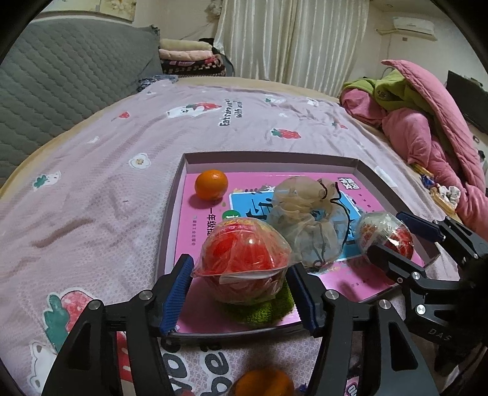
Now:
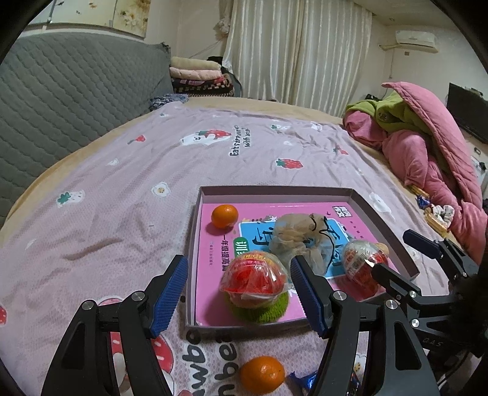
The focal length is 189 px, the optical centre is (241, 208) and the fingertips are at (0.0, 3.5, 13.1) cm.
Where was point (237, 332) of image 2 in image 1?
[229, 339]
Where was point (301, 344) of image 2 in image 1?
[314, 348]
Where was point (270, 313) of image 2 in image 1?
[271, 311]
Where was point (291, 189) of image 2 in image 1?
[290, 155]
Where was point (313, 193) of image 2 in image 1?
[315, 162]
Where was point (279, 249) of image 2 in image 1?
[281, 223]
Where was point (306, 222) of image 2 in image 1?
[314, 187]
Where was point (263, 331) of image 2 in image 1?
[263, 336]
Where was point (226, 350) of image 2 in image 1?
[214, 361]
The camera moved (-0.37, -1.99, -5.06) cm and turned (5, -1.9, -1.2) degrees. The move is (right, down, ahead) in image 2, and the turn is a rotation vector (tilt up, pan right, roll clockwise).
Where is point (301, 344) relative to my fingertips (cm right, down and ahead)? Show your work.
Match in image 1: (314, 348)
Lens distortion: noticeable, but triangulation still works here
Without the rotation = (314, 348) rotated by (-5, 1.9, 1.2) degrees = (324, 379)
Shift in y = 379 - 344 = 35 px
Pixels from centre = 379 - 208 = 171 px
Depth = (focal length * move down - pixels from centre * move ahead) / shift = (189 * (-1.99) - 171 * (-5.06)) / 35 = (-376.11 - (-865.26)) / 35 = 489.15 / 35 = 14.0 cm
Right of the camera ~ 5.8 cm
Down from the camera ~ 13.0 cm
Offset = (right, down, depth) - fingertips = (5.8, 13.0, 14.0) - (0.0, 3.5, 13.1) = (5.8, 9.5, 0.9) cm
Is that point where the fingertips would close? no
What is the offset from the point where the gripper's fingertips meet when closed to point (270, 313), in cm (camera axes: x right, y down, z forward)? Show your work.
Match in image 1: (271, 311)
Lens distortion: too large to triangulate
Estimated depth ~ 15.1 cm
Right of the camera ~ 2.6 cm
Down from the camera ~ 9.6 cm
Offset = (right, down, depth) - fingertips = (2.6, 9.6, 15.1) - (0.0, 3.5, 13.1) = (2.6, 6.1, 2.0) cm
Is that point where the fingertips would close? no
